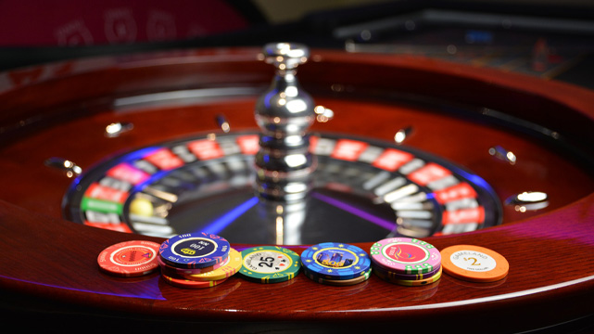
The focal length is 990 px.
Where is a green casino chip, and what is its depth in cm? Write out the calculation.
Pixel: (269, 264)
Edge pixels: (242, 264), (300, 263)
Apparent size = sqrt((300 - 242)^2 + (264 - 263)^2) = 58 px
True size ≈ 3.5 cm
Distance = focal length * true size / apparent size = 990 * 3.5 / 58 = 59.7 cm
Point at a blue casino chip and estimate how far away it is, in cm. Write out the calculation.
Pixel: (194, 250)
Edge pixels: (159, 252), (230, 248)
Apparent size = sqrt((230 - 159)^2 + (252 - 248)^2) = 71 px
True size ≈ 4.2 cm
Distance = focal length * true size / apparent size = 990 * 4.2 / 71 = 58.6 cm
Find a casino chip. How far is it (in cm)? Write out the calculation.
Pixel: (406, 261)
Edge pixels: (371, 254), (441, 268)
Apparent size = sqrt((441 - 371)^2 + (268 - 254)^2) = 71 px
True size ≈ 4.2 cm
Distance = focal length * true size / apparent size = 990 * 4.2 / 71 = 58.6 cm
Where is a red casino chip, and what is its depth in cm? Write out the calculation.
Pixel: (130, 258)
Edge pixels: (97, 262), (157, 254)
Apparent size = sqrt((157 - 97)^2 + (262 - 254)^2) = 61 px
True size ≈ 3.6 cm
Distance = focal length * true size / apparent size = 990 * 3.6 / 61 = 58.4 cm
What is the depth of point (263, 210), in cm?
85.4
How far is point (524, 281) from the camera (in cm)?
57.5
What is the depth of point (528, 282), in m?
0.57
